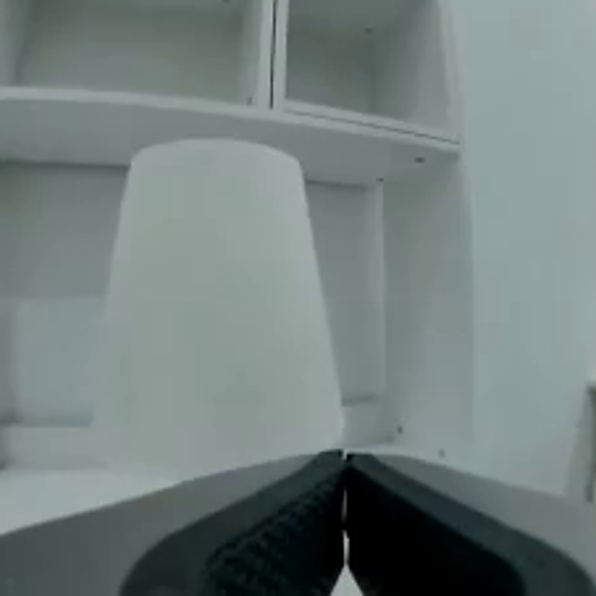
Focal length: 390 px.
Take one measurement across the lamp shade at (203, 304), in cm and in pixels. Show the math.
Real size ≈ 12.4 cm
Opposite edges: (104, 321), (319, 286)
Size in the image = √((319 - 104)² + (321 - 286)²) = 218 px
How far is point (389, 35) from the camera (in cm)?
74.1
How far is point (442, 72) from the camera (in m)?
0.595
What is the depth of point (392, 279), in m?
0.764
